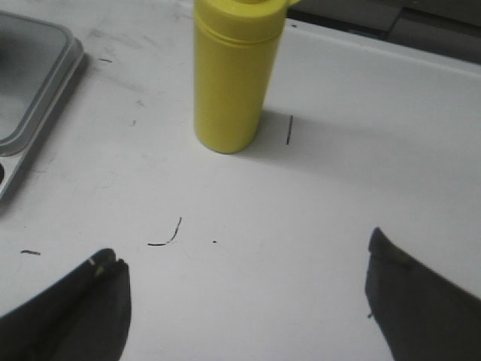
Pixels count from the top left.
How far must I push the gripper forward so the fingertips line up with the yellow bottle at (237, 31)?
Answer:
It's 5.8 in.
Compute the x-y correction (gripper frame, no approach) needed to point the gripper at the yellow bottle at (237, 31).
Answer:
Shift 0.2 in to the left and 2.8 in up.
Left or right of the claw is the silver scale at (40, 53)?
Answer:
Looks like left.
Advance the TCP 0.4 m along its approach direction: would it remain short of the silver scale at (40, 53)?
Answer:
no
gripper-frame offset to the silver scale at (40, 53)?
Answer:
The TCP reaches the silver scale at (40, 53) after a tool-frame translation of 7.3 in to the left, 2.1 in up and 10.3 in forward.
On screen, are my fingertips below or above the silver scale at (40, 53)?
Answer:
In the picture, the fingertips are below the silver scale at (40, 53).
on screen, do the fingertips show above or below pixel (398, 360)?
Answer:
The fingertips appear above pixel (398, 360) in the photo.
